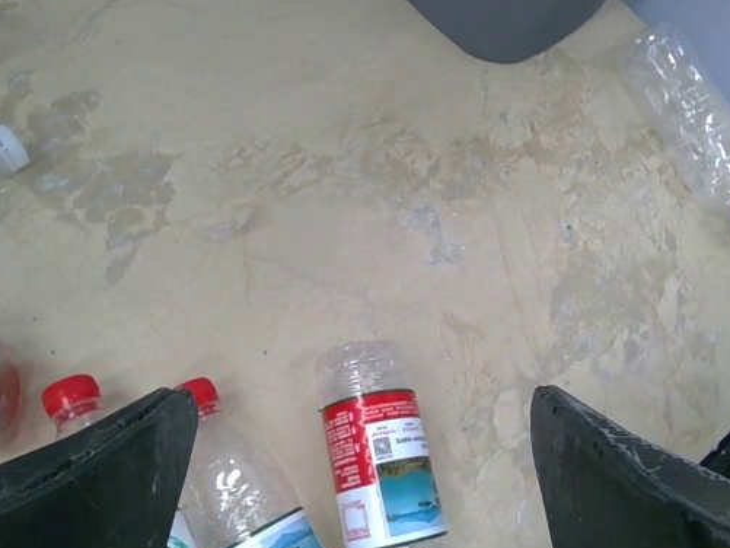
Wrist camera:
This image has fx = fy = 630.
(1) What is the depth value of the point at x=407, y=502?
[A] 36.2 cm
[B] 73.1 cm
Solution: A
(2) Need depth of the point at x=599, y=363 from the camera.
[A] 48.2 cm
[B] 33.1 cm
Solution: A
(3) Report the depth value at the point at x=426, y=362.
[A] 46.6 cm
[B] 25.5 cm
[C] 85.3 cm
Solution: A
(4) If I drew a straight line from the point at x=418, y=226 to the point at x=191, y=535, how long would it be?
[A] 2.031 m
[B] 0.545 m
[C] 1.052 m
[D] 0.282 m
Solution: D
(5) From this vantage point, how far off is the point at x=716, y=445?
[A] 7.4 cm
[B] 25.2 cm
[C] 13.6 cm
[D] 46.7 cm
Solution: D
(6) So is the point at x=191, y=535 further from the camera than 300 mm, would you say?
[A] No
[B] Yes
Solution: B
